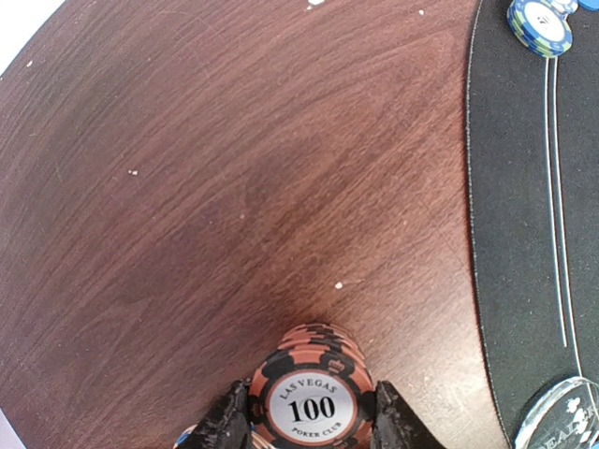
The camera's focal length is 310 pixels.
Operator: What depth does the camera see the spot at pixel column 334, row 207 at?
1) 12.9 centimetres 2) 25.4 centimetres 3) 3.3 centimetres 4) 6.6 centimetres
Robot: 1) 12.9 centimetres
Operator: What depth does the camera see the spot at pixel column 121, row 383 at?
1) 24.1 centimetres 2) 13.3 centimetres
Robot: 2) 13.3 centimetres
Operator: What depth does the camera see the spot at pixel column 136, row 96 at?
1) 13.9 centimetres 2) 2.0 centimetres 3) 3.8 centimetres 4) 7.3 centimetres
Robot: 1) 13.9 centimetres
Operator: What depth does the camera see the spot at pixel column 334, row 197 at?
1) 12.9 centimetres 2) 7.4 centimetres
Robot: 1) 12.9 centimetres
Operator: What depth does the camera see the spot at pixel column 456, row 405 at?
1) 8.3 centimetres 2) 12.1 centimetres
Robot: 2) 12.1 centimetres
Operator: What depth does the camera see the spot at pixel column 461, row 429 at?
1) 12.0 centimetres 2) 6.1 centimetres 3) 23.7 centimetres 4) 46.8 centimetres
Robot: 1) 12.0 centimetres
